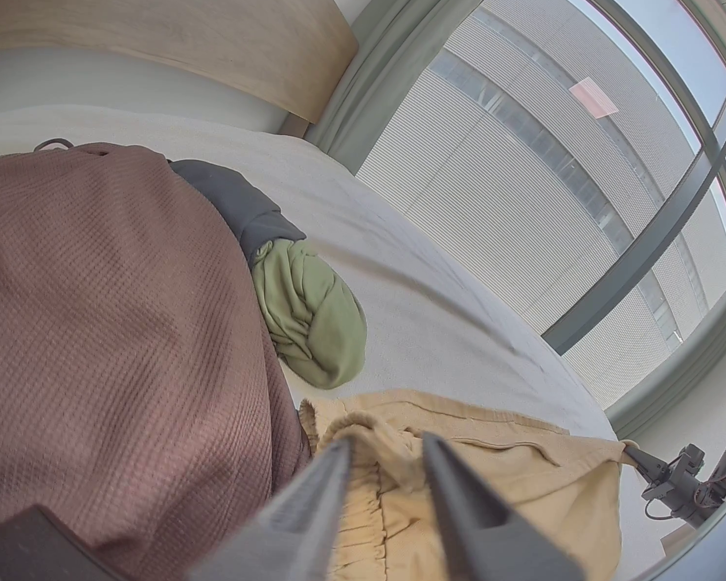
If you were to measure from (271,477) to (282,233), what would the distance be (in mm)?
176

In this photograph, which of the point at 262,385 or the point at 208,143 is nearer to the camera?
the point at 262,385

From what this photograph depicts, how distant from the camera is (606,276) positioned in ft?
3.261

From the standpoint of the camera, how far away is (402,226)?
2.644 feet

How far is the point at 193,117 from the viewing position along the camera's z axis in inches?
20.54

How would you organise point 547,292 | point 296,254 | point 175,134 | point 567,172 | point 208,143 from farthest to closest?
point 547,292 > point 567,172 > point 208,143 > point 175,134 > point 296,254

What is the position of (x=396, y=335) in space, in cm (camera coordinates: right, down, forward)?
(3.9, 5.1, 28.7)

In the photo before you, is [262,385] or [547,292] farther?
[547,292]

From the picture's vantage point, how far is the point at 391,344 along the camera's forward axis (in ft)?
0.882

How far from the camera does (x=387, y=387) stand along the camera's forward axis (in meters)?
0.216

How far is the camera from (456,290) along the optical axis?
62.4cm

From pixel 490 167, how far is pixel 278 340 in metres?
1.190

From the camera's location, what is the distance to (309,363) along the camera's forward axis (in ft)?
0.569

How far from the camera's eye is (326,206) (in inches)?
18.78

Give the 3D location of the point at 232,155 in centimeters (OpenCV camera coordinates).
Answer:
(-23.3, -24.0, 39.5)

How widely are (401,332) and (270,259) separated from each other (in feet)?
0.584

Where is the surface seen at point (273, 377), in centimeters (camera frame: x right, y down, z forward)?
(-5.3, 5.0, 14.1)

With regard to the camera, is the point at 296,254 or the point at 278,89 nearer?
the point at 296,254

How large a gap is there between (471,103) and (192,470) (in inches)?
52.32

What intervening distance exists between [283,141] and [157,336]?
2.714 feet

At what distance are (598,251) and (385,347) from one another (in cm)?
143.4

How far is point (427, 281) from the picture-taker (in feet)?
1.636

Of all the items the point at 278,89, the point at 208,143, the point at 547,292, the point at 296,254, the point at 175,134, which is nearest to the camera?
the point at 296,254
